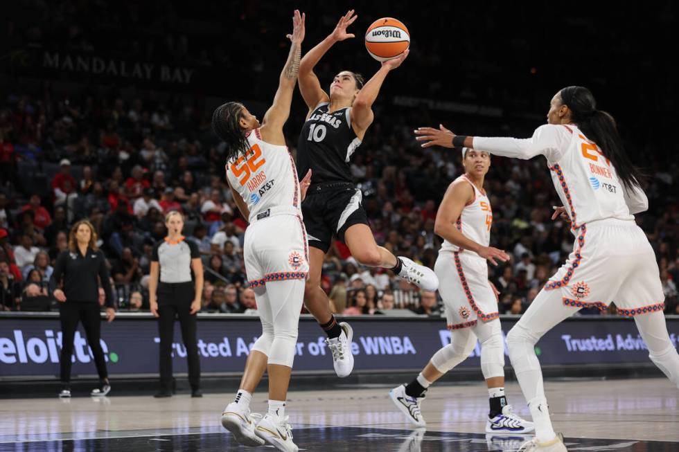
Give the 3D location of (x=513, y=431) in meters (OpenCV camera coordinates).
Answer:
(1.43, 1.69, 7.33)

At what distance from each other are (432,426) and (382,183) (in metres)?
15.6

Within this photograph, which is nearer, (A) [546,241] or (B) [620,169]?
(B) [620,169]

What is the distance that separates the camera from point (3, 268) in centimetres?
1345

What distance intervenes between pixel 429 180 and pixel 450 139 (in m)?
19.0

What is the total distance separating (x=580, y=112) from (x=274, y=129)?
83.0 inches

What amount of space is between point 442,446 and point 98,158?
14.8m

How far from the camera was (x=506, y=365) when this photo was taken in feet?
50.8

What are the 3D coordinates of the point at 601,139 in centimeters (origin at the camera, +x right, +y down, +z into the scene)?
(174, -58, 595)

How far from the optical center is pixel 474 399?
11.4 m

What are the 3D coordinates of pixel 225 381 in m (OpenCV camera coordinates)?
(-1.67, 2.29, 13.12)

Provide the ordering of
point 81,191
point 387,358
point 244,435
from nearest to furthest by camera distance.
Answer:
point 244,435 → point 387,358 → point 81,191

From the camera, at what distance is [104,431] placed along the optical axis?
7.40m

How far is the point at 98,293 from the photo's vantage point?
12.3 meters

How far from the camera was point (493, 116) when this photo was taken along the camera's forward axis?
1281 inches

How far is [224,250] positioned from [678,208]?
16802 millimetres

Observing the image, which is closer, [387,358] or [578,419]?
[578,419]

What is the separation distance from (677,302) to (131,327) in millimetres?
12045

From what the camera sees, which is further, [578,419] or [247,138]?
[578,419]

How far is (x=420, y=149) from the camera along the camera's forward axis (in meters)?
26.9

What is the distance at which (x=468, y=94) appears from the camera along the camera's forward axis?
31.8 metres

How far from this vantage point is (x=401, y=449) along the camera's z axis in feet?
19.8

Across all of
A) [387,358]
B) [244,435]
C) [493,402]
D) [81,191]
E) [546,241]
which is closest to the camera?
[244,435]
